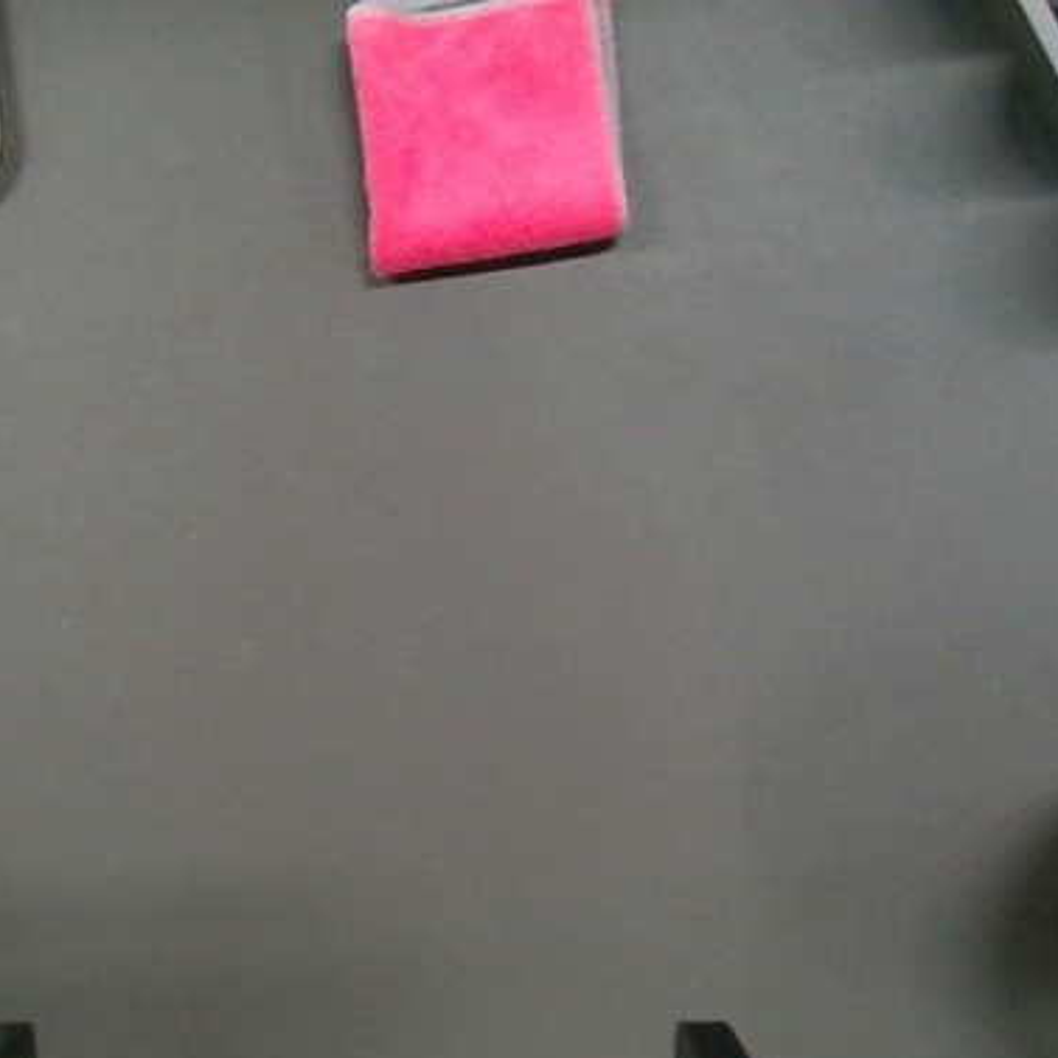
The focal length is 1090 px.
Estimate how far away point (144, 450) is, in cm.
55.3
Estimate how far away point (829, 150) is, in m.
0.505
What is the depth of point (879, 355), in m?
0.520
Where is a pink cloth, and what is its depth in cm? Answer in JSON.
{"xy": [484, 99], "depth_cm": 49.6}
